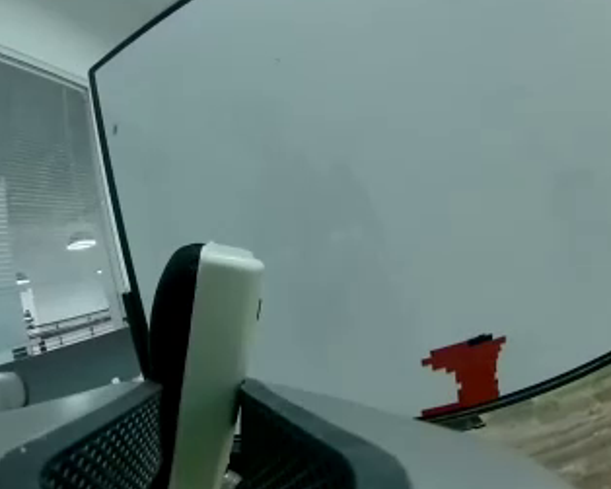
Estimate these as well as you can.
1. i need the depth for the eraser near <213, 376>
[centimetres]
Estimated at 9.8 centimetres.
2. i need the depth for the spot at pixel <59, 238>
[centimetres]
Estimated at 94.1 centimetres.
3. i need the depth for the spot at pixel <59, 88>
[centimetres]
Estimated at 104.0 centimetres.
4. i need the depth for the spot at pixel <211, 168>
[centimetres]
Estimated at 44.5 centimetres.
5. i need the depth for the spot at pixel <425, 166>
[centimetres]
Estimated at 39.4 centimetres.
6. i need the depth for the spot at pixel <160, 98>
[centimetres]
Estimated at 46.1 centimetres.
